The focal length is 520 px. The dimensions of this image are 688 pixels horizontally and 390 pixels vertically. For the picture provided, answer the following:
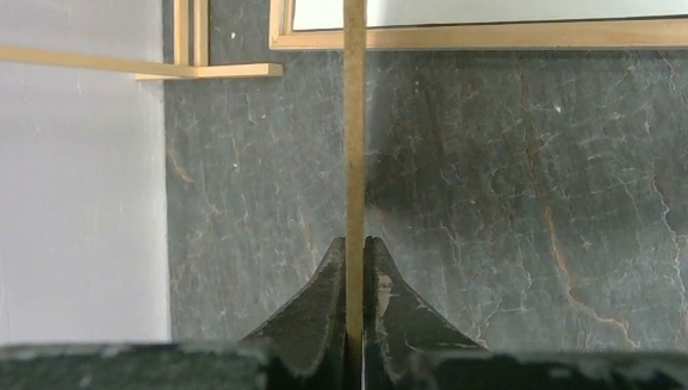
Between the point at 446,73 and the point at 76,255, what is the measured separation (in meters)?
0.533

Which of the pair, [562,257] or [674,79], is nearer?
[674,79]

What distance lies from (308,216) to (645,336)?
0.343 m

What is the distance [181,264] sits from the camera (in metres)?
0.739

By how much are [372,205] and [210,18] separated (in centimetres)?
33.0

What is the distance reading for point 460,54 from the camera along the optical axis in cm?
44.5

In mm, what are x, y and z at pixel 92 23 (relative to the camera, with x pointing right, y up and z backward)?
(-327, 224, -676)

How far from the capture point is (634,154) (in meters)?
0.369

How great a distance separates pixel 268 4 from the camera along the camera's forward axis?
0.584m

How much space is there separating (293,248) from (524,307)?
26.9cm

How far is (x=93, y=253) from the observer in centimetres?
70.4

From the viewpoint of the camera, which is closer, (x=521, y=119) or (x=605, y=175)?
(x=605, y=175)

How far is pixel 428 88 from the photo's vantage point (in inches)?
18.45

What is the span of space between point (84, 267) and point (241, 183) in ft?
0.825

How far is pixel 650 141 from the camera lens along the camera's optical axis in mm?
361

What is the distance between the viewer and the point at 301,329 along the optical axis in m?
0.083

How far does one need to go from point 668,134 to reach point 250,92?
437mm

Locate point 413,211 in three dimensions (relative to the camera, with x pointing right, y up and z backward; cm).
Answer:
(6.6, -1.6, -49.2)

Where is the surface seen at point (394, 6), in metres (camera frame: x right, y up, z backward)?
(0.048, 0.178, -0.482)

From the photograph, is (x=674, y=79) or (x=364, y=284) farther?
(x=674, y=79)

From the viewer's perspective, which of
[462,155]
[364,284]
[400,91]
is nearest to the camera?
[364,284]

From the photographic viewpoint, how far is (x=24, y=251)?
64.0 centimetres

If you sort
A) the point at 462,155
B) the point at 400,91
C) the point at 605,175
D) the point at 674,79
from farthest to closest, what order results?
the point at 400,91 > the point at 462,155 > the point at 605,175 > the point at 674,79
